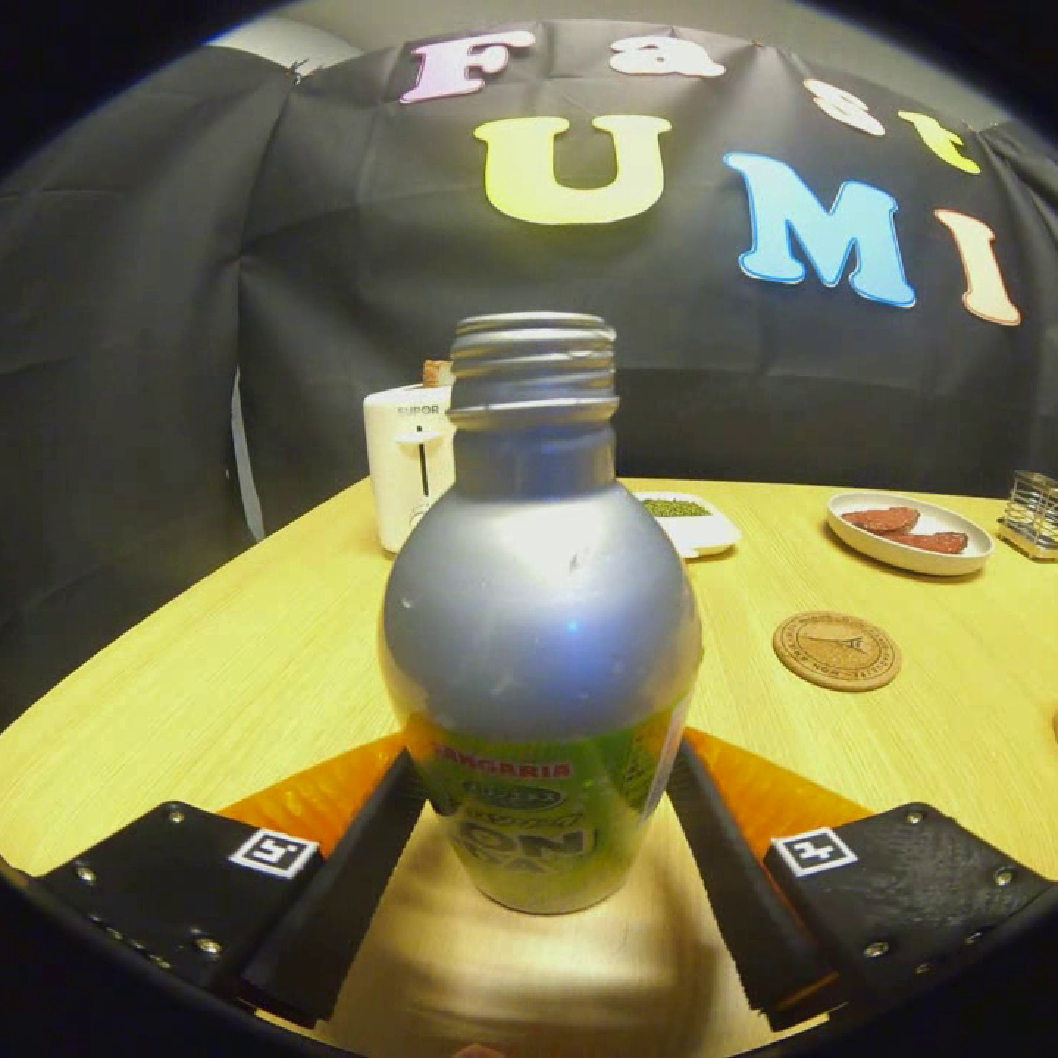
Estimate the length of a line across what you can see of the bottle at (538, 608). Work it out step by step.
Physical span ≈ 5.9 cm
Opposite edges: (381, 656), (683, 565)
Span in pixels = √((683 − 381)² + (656 − 565)²) = 315 px
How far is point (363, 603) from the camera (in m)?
0.334
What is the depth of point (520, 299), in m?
0.608
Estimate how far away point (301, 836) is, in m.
0.076
